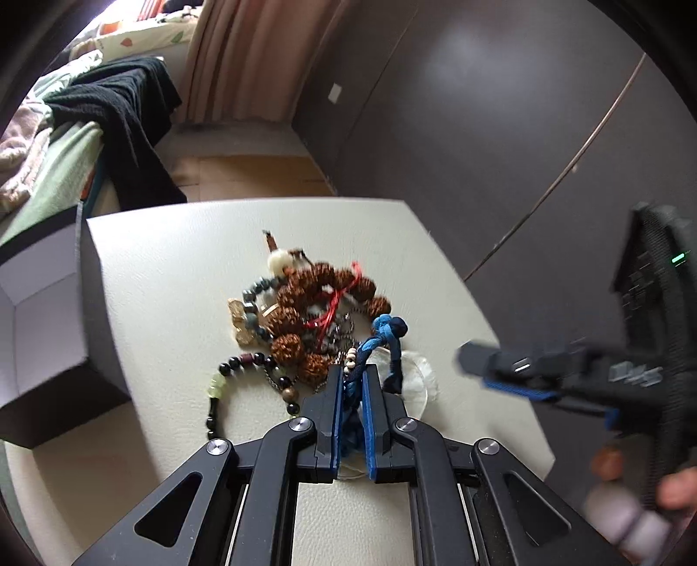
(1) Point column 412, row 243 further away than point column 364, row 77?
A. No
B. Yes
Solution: A
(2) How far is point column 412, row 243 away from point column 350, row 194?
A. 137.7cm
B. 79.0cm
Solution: B
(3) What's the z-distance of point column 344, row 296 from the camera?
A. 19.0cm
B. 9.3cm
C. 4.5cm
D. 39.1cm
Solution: A
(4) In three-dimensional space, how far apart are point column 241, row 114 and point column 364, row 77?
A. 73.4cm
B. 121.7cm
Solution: A
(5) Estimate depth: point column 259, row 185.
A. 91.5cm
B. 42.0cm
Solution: A
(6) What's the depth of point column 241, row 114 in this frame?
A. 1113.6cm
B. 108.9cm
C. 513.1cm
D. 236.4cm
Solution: B
